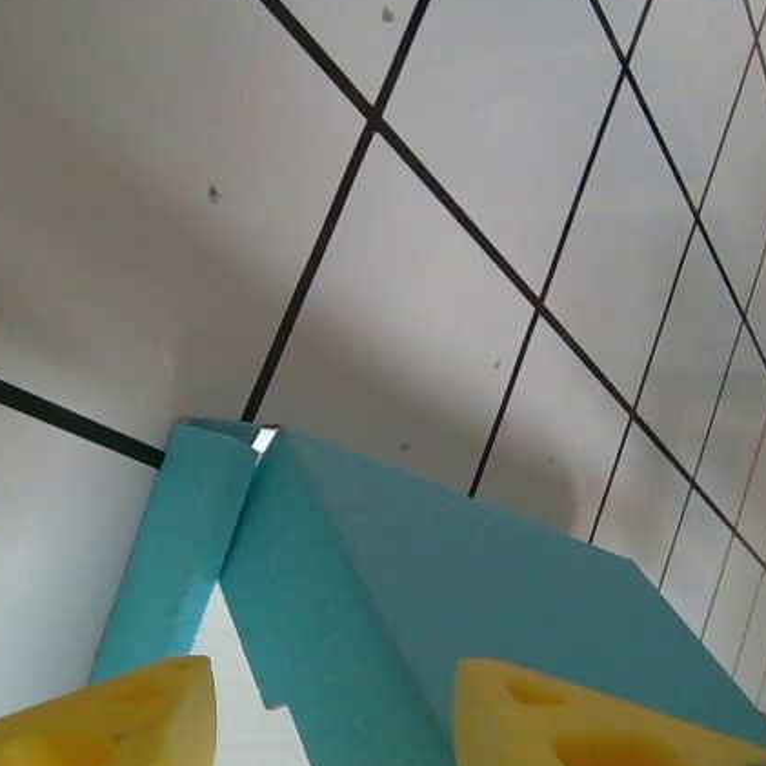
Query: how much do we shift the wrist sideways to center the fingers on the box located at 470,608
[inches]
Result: 1.0 inches right
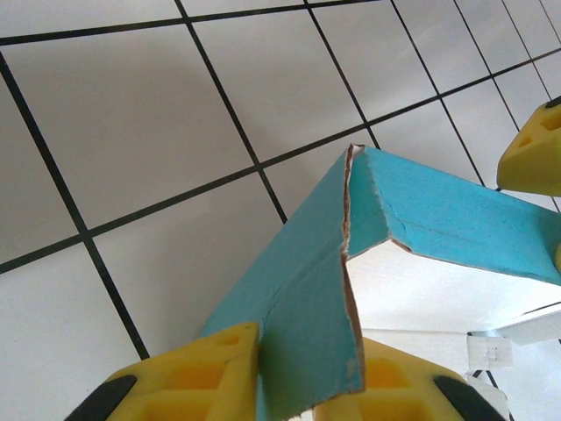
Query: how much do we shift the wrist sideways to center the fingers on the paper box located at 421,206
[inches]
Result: 1.3 inches right
